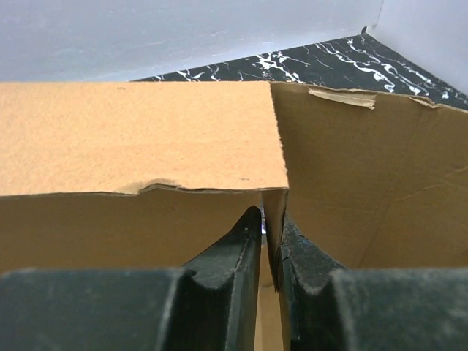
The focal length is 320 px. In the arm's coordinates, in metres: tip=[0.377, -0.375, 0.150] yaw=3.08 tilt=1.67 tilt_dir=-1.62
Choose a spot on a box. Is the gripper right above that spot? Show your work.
Box: pixel (121, 168)
Spot straight below the gripper: (267, 216)
Offset right in the picture ≈ -0.044 m
Offset up in the picture ≈ -0.033 m (measured in the arm's xy plane; from this camera angle, the point appears above the landing spot)
Picture right, in the arm's axes = (cos(yaw), sin(yaw)) = (cos(3.08), sin(3.08)) = (-0.998, 0.062)
Picture up, in the arm's axes = (-sin(yaw), cos(yaw)) = (-0.062, -0.998)
Move = offset right × picture right + offset up × picture up = -0.044 × (-0.998, 0.062) + (-0.033) × (-0.062, -0.998) = (0.046, 0.030) m
Goal = tip + move = (0.377, -0.375) + (0.046, 0.030) = (0.423, -0.345) m
Distance to move = √(0.046² + 0.030²) = 0.055 m
Lined up (within 0.02 m)? 0.055 ≥ 0.02, so no
